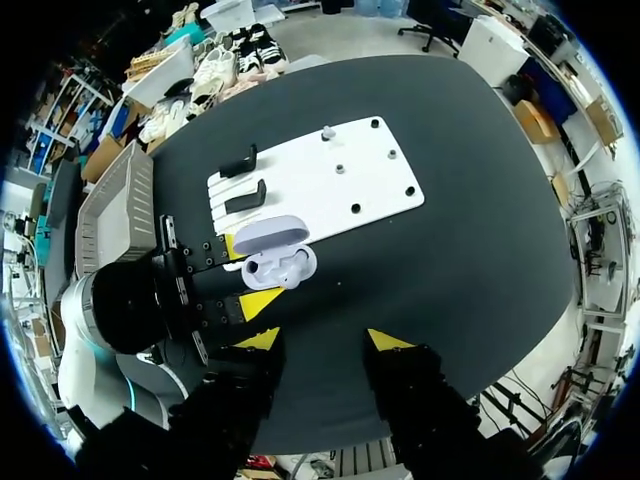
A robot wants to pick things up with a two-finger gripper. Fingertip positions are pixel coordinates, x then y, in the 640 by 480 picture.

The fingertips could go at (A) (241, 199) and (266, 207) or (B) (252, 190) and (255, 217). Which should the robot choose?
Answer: B

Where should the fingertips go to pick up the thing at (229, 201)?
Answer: [[247, 191], [255, 217]]

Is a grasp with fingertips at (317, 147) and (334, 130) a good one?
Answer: Yes

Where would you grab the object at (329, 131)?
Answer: [[322, 148], [337, 134]]

